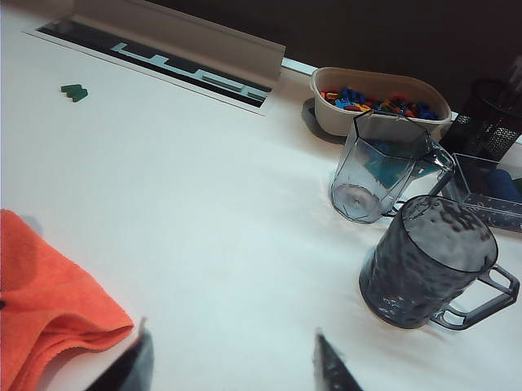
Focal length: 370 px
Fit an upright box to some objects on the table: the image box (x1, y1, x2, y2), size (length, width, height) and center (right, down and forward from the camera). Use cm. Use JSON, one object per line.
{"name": "dark gray plastic mug", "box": [359, 196, 520, 330], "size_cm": [16.9, 8.0, 9.6], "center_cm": [18.2, 6.8, 32.6]}

